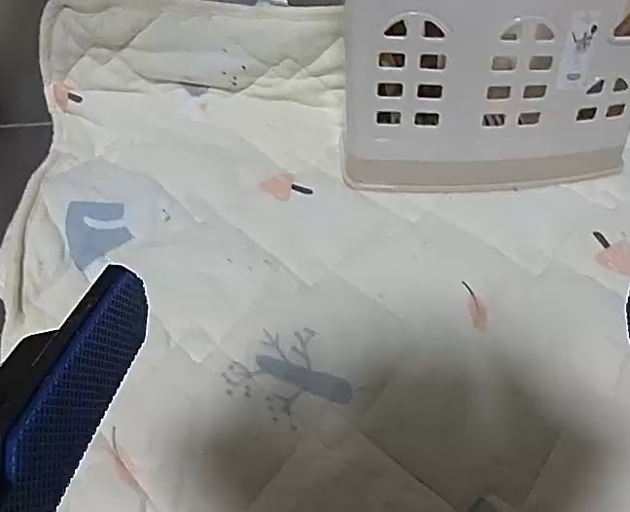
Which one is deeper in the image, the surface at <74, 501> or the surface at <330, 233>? the surface at <330, 233>
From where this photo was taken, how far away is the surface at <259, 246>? 337 mm
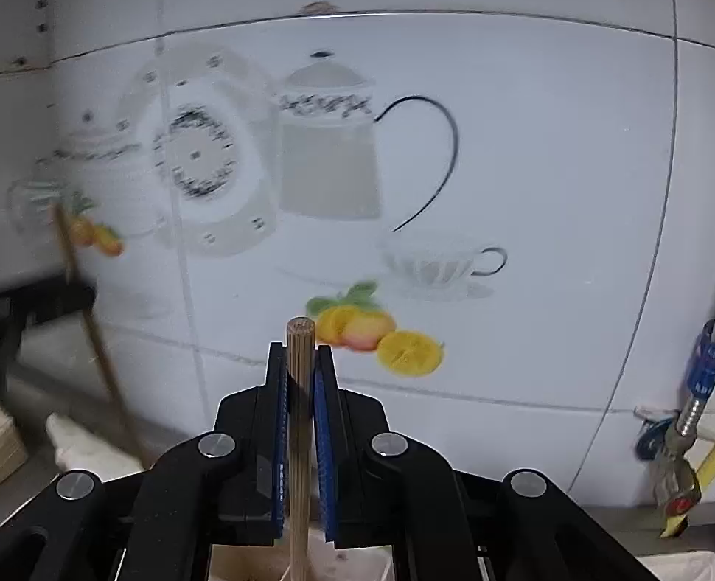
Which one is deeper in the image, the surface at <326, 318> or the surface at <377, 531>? the surface at <326, 318>
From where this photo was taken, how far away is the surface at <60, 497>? 58 mm
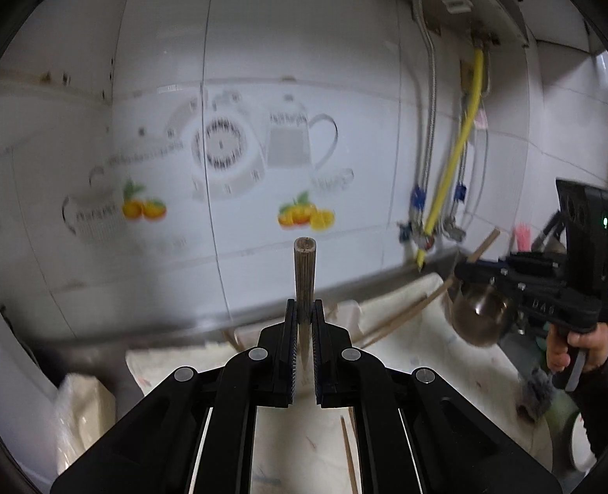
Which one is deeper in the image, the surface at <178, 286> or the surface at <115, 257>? the surface at <178, 286>
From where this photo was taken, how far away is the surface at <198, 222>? 311 mm
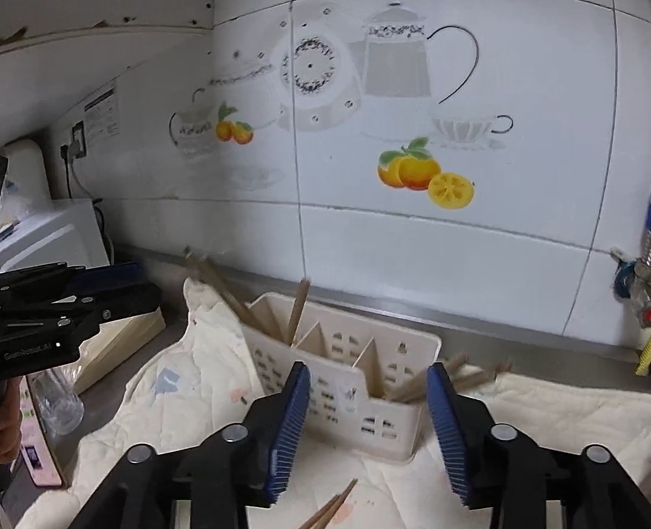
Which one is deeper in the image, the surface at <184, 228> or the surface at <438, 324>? the surface at <184, 228>
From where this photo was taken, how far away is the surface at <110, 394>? 421 mm
